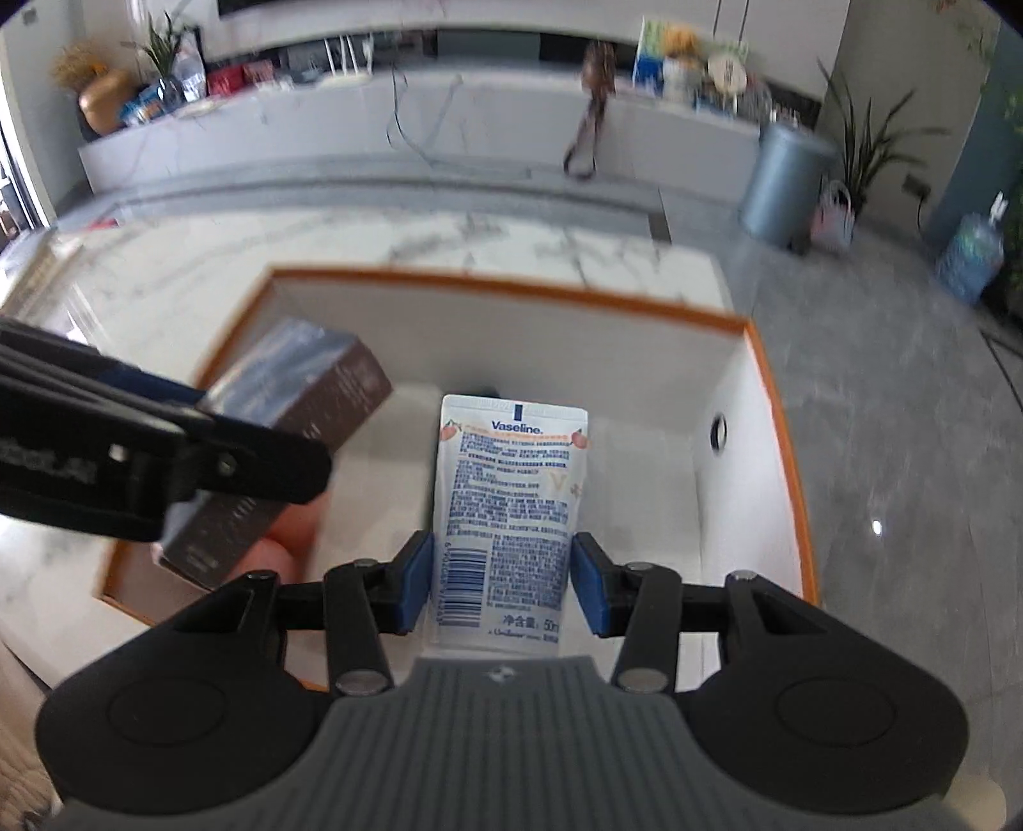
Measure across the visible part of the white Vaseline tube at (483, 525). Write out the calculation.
Physical size ≈ 4.2 cm
Edges: (432, 521), (574, 533)
Size in pixels = sqrt((574 - 432)^2 + (533 - 521)^2) = 143 px
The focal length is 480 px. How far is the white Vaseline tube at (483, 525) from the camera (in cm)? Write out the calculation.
Distance = focal length * physical size / size in pixels = 480 * 4.2 / 143 = 14.1 cm
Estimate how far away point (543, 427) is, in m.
0.15
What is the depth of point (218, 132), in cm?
143.4
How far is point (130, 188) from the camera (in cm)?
160.3
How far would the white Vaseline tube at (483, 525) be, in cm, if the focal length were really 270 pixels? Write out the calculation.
Distance = focal length * physical size / size in pixels = 270 * 4.2 / 143 = 7.9 cm
